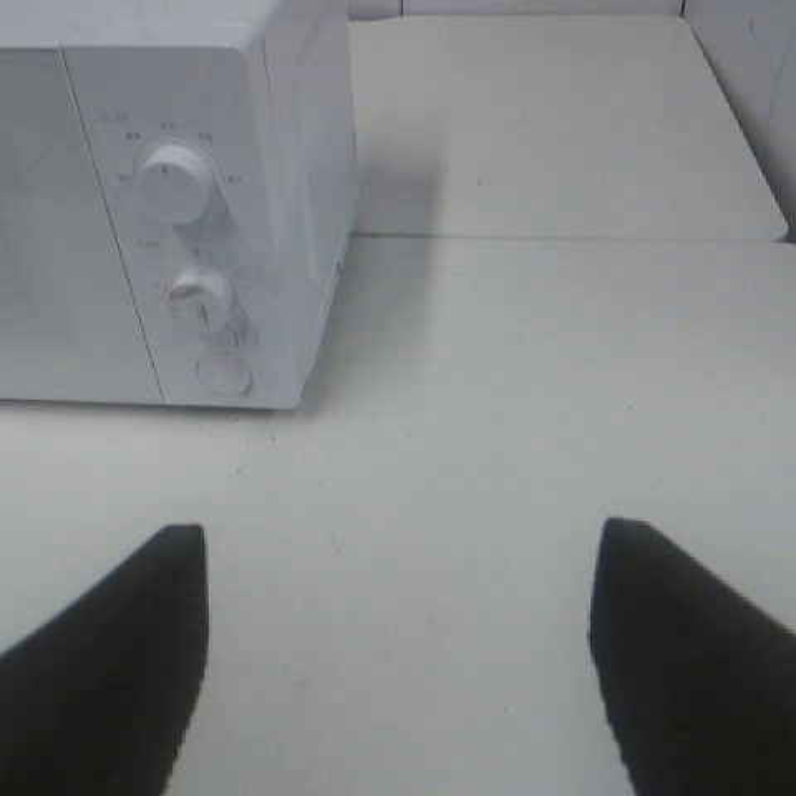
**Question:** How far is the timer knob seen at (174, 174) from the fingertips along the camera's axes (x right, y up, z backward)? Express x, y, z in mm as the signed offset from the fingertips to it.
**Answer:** (-115, 129, -308)

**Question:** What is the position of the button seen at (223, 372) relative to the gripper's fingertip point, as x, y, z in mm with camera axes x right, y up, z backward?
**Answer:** (-113, 26, -415)

